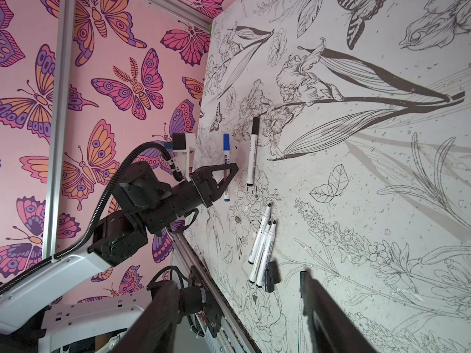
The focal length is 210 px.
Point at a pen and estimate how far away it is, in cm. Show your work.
Pixel: (257, 119)
Edges: (249, 185), (256, 116)
Span in the image = sqrt((256 - 249)**2 + (185 - 116)**2) = 69 px
Physical span ~ 13.8 cm
Depth = focal length * physical span / span in the image = 210 * 13.8 / 69 = 42.0 cm
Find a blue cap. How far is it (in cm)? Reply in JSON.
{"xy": [225, 135], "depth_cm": 52.3}
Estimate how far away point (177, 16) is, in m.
0.697
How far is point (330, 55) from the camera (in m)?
0.320
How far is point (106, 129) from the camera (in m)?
0.660
